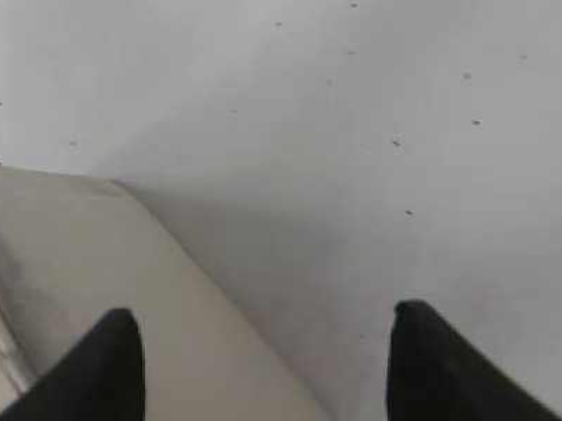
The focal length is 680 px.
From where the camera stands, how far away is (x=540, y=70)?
0.25 m

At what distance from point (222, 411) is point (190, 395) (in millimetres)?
15

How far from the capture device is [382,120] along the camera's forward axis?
0.860 ft

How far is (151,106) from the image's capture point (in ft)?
0.94

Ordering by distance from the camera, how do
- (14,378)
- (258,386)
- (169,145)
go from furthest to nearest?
(169,145)
(258,386)
(14,378)

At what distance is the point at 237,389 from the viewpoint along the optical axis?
23.4 centimetres

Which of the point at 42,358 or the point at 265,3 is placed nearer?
the point at 42,358

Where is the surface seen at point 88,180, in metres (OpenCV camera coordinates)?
(-0.077, -0.012, 0.274)

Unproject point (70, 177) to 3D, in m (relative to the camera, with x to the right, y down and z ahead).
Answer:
(-0.082, -0.013, 0.266)

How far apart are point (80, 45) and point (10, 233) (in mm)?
135

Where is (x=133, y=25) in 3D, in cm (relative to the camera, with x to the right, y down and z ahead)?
(-6.2, -7.7, 28.6)

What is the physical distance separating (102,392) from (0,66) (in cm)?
24.8

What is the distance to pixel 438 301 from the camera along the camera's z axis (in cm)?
26.0

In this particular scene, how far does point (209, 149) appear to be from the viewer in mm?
280

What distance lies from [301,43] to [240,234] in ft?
0.26

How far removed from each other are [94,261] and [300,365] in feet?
0.33

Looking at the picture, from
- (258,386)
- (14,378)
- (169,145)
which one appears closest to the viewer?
(14,378)

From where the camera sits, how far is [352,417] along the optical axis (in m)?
0.27

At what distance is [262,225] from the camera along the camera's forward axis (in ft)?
0.91

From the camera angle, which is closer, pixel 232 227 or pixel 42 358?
pixel 42 358

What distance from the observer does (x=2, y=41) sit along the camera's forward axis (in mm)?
302

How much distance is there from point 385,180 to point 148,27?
0.12 metres

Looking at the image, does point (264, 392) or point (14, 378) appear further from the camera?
point (264, 392)
